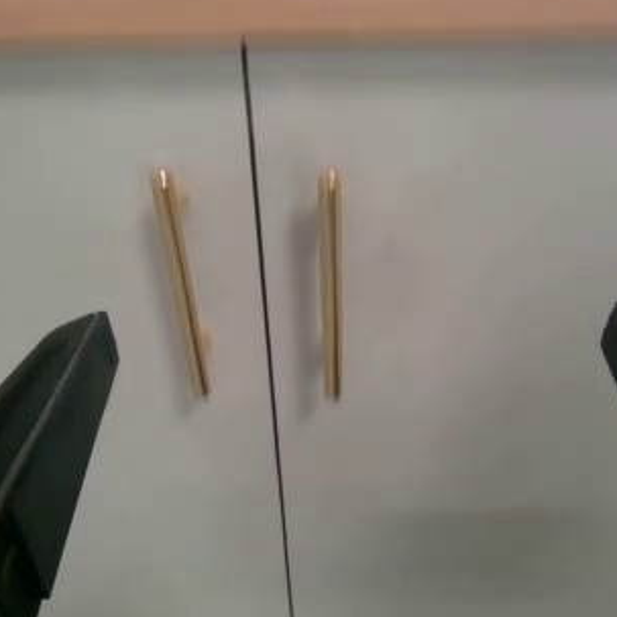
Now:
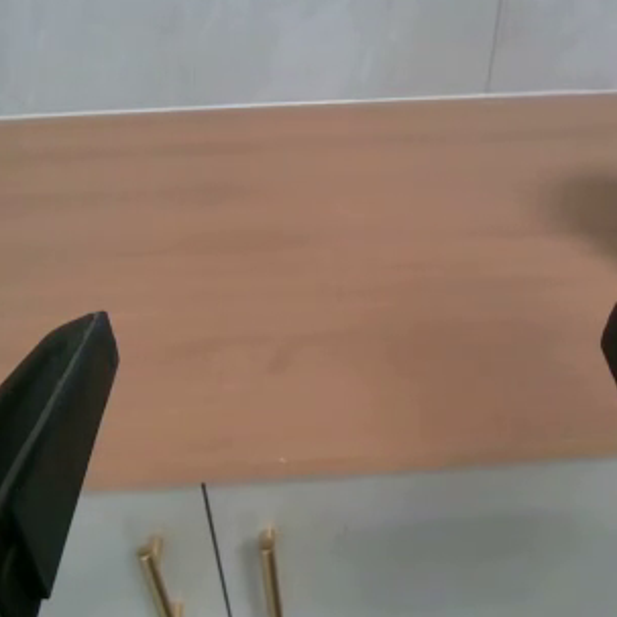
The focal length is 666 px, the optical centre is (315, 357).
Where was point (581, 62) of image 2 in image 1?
out of view
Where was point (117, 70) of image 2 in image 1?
out of view
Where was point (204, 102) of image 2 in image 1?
out of view
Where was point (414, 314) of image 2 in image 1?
out of view
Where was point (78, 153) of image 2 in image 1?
out of view
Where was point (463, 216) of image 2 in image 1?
out of view
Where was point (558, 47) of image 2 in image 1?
out of view
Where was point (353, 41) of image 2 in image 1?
out of view
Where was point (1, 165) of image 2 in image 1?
out of view
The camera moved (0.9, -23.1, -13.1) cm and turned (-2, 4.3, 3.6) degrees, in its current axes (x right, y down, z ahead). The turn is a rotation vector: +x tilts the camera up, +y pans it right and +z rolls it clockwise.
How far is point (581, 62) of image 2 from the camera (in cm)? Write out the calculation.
Same point in image 1: out of view, so can't triangulate
Depth ≈ 87.3 cm
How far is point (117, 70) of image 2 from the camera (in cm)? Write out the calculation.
Same point in image 1: out of view, so can't triangulate
Depth ≈ 82.4 cm
